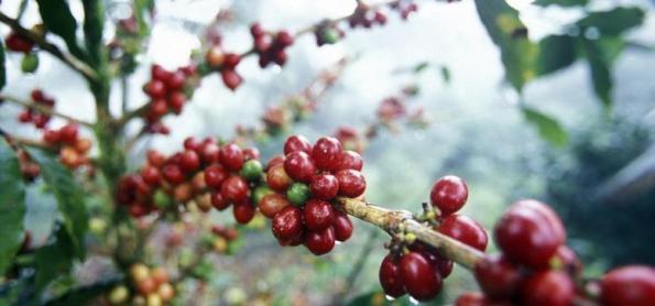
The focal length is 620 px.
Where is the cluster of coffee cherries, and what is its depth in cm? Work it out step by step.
Location: (194, 179)
Endpoints: (118, 188), (261, 172)
Apparent size = √((261 − 118)² + (188 − 172)²) = 144 px
Physical size ≈ 6.8 cm
Distance = focal length × physical size ÷ apparent size = 620 × 6.8 ÷ 144 = 29.3 cm
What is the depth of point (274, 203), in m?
0.232
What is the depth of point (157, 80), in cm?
33.3
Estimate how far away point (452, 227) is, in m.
0.194
